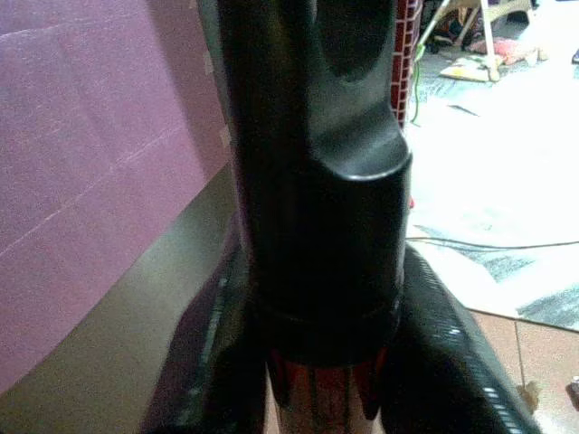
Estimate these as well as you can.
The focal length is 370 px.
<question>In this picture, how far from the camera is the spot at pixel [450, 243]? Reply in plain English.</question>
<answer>Close to 109.9 centimeters.</answer>
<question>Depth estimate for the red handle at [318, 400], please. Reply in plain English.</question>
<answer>Roughly 6.6 centimeters from the viewpoint.</answer>
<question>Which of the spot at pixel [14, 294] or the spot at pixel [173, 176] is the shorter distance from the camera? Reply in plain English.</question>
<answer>The spot at pixel [14, 294], by the look of it.</answer>
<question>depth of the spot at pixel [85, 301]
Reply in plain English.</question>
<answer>I'd say 46.0 centimeters.</answer>
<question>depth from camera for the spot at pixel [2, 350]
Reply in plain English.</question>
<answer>37.5 centimeters, roughly.</answer>
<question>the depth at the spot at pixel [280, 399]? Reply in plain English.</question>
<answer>Its depth is about 6.9 centimeters.</answer>
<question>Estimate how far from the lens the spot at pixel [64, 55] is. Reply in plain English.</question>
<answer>Its depth is about 40.4 centimeters.</answer>
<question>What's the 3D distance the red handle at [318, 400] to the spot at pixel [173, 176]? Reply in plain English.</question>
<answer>Somewhere around 57.2 centimeters.</answer>
